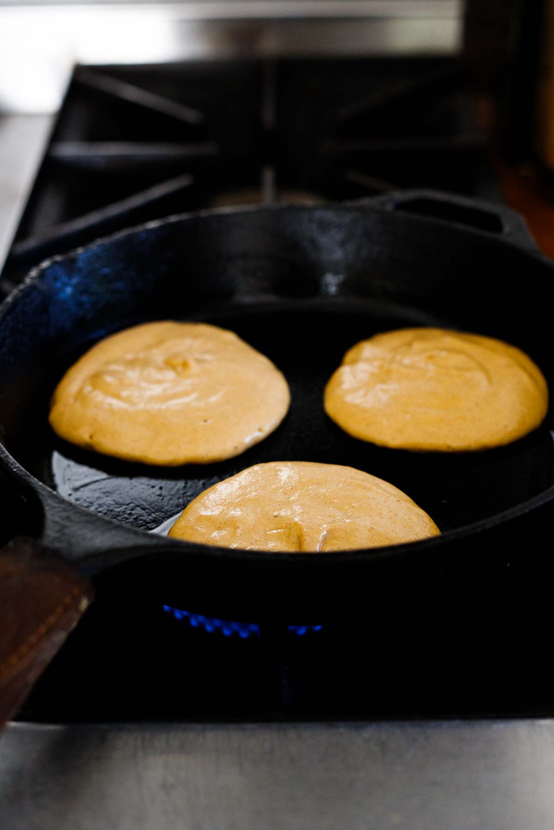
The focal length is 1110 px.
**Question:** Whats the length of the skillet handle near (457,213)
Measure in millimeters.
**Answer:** about 110 millimeters

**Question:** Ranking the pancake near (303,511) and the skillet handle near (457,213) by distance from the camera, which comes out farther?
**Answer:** the skillet handle

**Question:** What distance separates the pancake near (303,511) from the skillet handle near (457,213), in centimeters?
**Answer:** about 27.1 centimeters

